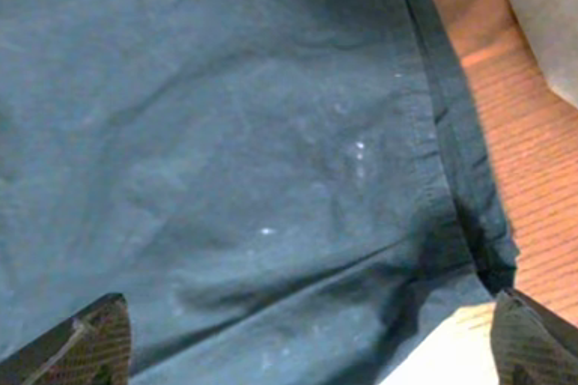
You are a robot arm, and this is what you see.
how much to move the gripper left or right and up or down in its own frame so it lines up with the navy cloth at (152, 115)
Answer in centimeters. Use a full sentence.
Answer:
The alignment correction needed for the navy cloth at (152, 115) in the gripper frame is 9.0 cm to the left and 2.6 cm down.
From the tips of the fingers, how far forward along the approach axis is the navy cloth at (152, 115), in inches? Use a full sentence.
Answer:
Along the tool axis, the navy cloth at (152, 115) sits beyond the tool tip by 7.6 in.
